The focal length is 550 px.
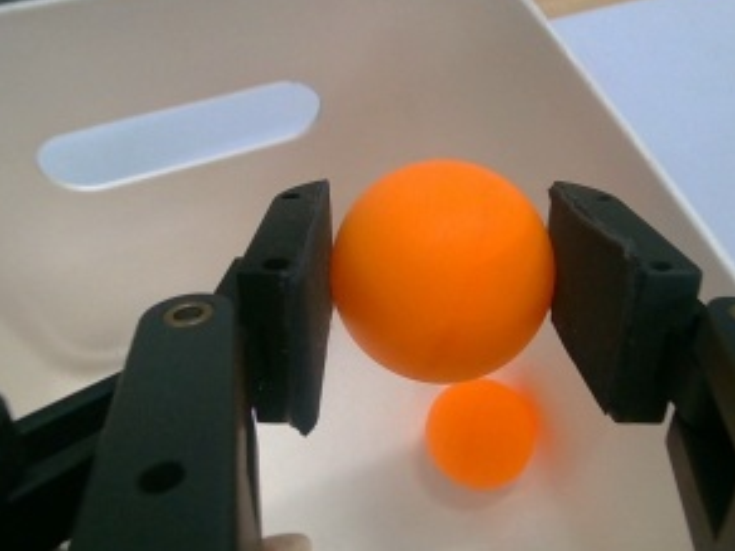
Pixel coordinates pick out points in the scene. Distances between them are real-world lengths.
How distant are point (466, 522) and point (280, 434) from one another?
0.081 meters

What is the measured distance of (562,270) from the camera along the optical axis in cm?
10.2

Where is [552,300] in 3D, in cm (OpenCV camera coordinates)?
(3.7, 0.5, 10.7)

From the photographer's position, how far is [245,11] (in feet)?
0.468

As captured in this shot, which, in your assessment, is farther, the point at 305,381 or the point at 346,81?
the point at 346,81

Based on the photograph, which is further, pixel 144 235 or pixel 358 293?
pixel 144 235

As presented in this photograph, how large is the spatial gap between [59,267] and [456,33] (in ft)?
0.504

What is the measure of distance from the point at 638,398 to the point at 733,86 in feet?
1.016

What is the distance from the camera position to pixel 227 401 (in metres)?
0.062

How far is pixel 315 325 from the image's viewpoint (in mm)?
91

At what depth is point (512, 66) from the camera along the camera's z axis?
13.5 cm

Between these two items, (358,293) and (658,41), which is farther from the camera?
(658,41)

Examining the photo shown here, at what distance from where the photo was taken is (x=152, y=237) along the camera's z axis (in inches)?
7.97

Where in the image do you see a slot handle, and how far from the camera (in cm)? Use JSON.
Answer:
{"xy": [177, 132], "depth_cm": 28.3}

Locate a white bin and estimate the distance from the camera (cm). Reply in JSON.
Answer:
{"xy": [23, 262], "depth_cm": 18.7}

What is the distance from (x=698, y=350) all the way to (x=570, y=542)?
159 mm

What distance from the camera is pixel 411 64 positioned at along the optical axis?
0.534 ft

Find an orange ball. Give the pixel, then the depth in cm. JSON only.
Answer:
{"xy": [444, 270], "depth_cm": 9.7}

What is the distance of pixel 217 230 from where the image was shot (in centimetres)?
21.0

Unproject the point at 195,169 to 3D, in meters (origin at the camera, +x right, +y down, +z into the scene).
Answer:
(-0.057, -0.035, 0.185)
